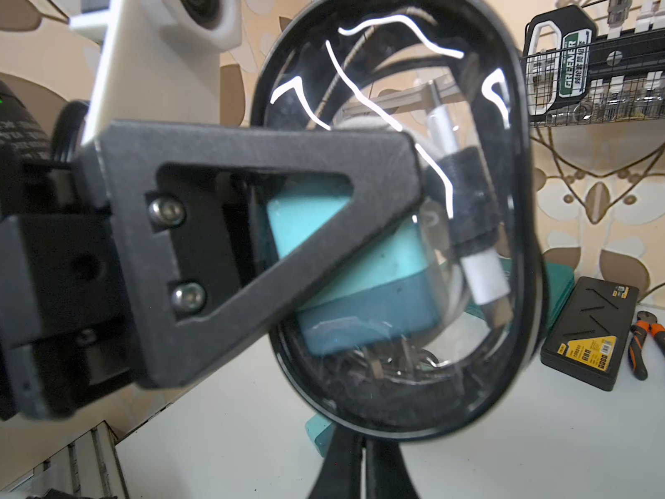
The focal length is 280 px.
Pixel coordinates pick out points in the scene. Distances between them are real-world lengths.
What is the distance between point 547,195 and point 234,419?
2.330 feet

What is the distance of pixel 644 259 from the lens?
461 mm

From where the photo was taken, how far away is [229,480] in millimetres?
403

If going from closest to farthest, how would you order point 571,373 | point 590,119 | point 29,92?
point 590,119
point 571,373
point 29,92

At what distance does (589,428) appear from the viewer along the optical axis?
1.072 feet

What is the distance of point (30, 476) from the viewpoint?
50.3cm

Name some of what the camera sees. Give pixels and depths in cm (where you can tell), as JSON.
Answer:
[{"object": "pouch", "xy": [388, 86]}, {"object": "tabletop", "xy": [556, 432], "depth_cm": 33.5}, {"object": "teal adapter", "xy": [384, 276]}, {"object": "metal prongs", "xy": [377, 365]}, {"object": "white cable", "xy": [482, 276]}]

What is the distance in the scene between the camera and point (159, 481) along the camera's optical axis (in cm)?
43.2

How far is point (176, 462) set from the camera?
0.451 m

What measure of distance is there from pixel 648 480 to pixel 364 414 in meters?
0.425

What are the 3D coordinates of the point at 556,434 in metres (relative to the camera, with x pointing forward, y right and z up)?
(0.333, 0.285, -0.219)

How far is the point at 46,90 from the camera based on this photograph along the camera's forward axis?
0.451 m

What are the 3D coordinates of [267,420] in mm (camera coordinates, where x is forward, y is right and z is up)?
(470, -102, -258)

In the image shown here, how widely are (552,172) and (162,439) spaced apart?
2.748 feet

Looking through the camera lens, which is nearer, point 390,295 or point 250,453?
point 390,295

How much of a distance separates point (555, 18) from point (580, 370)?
45.4cm

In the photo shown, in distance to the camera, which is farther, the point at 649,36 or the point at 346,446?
the point at 649,36

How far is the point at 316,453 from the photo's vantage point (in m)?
0.400
